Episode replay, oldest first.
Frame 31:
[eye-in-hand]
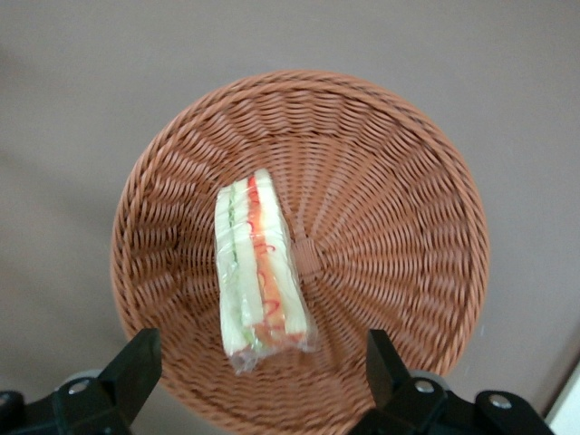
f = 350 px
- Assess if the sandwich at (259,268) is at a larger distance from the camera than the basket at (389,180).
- no
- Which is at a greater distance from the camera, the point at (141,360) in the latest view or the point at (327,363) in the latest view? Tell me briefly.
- The point at (327,363) in the latest view, by depth.
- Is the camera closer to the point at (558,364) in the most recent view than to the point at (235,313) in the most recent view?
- no
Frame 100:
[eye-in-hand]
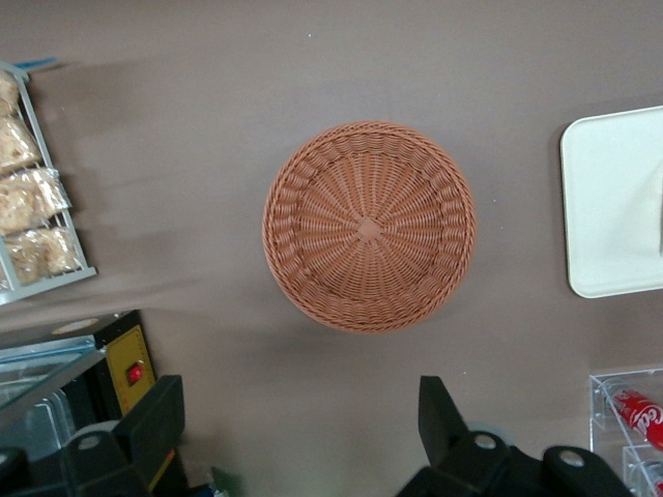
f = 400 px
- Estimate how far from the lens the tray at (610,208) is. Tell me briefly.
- 0.590 m, roughly.
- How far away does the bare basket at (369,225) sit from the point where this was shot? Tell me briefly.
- About 0.594 m.
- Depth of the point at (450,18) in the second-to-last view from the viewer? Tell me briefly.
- Around 0.308 m.
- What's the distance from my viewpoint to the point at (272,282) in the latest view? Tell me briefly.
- Roughly 0.627 m.
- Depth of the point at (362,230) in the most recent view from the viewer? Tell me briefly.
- About 0.595 m.
